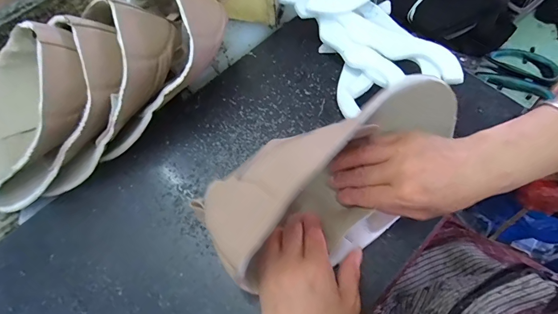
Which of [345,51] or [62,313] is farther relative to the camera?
[345,51]

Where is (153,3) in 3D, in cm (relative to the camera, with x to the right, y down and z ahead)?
(-16.1, -19.6, 44.7)

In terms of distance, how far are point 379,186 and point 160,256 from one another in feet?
0.715

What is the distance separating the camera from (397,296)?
0.434 m

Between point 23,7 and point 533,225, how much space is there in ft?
3.660

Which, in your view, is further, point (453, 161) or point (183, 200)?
point (183, 200)

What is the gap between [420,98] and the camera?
0.330m

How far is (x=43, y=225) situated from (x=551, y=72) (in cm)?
63.6

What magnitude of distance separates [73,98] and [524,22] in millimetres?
584

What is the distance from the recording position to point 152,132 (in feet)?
1.331

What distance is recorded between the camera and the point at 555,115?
0.903ft

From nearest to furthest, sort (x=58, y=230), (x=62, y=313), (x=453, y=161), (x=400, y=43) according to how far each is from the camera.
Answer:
(x=453, y=161) → (x=62, y=313) → (x=58, y=230) → (x=400, y=43)

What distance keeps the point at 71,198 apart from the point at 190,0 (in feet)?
0.796

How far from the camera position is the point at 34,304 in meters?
0.326

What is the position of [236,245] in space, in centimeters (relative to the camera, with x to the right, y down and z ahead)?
(-3.1, 6.6, 26.0)

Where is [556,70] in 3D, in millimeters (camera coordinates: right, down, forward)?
(367, -114, 462)

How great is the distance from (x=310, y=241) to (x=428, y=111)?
169mm

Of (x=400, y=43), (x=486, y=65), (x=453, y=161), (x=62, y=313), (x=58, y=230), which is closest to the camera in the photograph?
(x=453, y=161)

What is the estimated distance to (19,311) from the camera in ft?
1.064

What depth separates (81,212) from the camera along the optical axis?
0.365m

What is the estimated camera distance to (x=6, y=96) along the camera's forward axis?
41.9cm

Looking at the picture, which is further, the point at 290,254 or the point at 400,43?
the point at 400,43

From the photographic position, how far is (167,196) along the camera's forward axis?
0.368m
